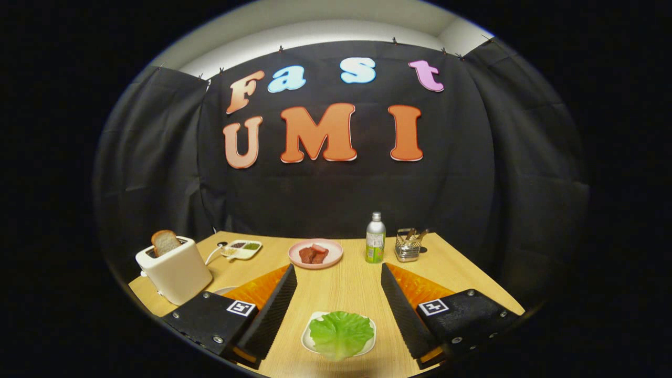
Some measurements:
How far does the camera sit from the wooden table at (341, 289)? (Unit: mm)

About 405 mm.

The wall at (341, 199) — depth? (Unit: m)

About 0.816 m.

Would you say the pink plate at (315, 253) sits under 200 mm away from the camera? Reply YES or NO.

NO.

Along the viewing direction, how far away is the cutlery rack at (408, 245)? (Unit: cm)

About 50.5 cm.

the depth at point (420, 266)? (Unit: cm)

About 46.9 cm.

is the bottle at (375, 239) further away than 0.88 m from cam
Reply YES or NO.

NO.

